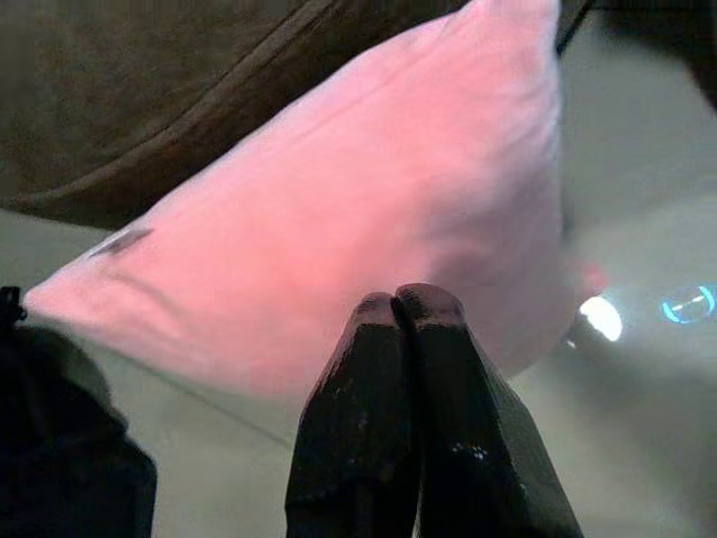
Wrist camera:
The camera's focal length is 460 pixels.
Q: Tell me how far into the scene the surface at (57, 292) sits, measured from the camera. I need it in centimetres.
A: 26.1 centimetres
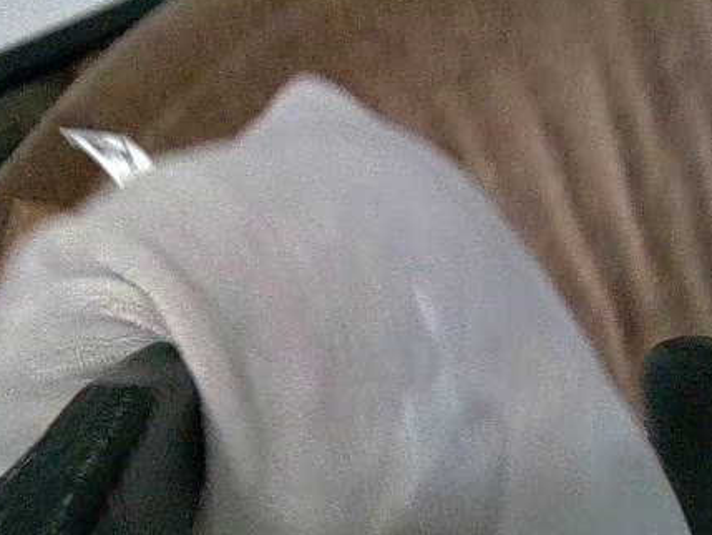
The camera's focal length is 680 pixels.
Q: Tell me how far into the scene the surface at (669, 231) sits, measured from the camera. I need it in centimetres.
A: 39.8 centimetres
